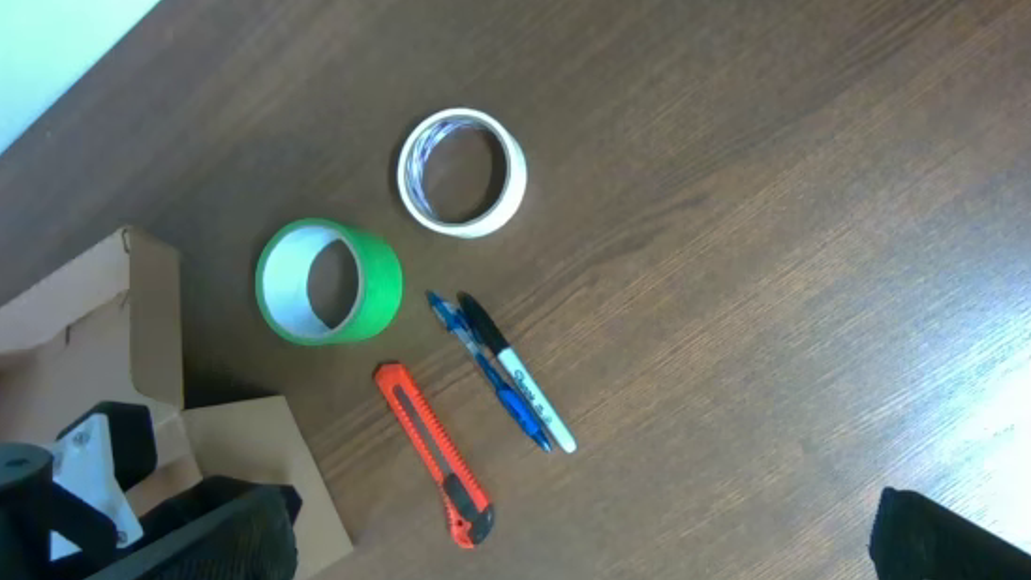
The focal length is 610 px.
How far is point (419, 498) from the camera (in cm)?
45.9
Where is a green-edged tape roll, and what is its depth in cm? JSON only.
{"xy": [303, 239], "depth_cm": 44.9}
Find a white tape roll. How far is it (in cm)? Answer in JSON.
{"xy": [453, 119], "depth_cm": 44.6}
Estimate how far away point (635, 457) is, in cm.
43.1
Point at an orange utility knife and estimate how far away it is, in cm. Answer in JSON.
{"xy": [466, 502], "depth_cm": 44.1}
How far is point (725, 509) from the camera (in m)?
0.419
